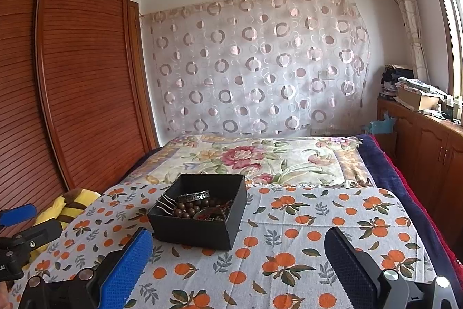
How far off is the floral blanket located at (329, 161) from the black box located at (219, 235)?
Around 37.8 inches.
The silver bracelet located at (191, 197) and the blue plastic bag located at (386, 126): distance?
Around 72.3 inches.
